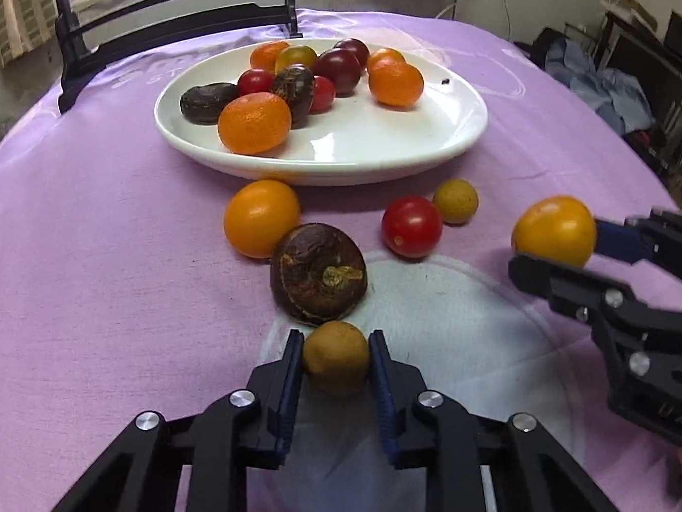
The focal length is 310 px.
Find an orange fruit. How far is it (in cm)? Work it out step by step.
Pixel: (262, 217)
Endpoints: (233, 248), (287, 185)
Apparent span = √((287 − 233)² + (248 − 185)²) = 83 px
Real span ≈ 3.8 cm
Depth = focal length × real span / apparent span = 310 × 3.8 / 83 = 14.2 cm
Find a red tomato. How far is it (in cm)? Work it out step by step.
Pixel: (411, 227)
Endpoints: (393, 253), (429, 200)
Apparent span = √((429 − 393)² + (253 − 200)²) = 64 px
Real span ≈ 3.1 cm
Depth = focal length × real span / apparent span = 310 × 3.1 / 64 = 15.0 cm
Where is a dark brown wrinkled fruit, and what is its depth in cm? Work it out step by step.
Pixel: (318, 274)
Endpoints: (282, 238), (352, 309)
Apparent span = √((352 − 282)² + (309 − 238)²) = 100 px
Real span ≈ 4.0 cm
Depth = focal length × real span / apparent span = 310 × 4.0 / 100 = 12.4 cm
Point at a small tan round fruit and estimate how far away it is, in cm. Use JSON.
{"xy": [336, 357], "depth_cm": 10.5}
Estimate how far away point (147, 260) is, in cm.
14.6
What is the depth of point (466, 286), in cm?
14.8
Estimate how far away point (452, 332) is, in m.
0.134
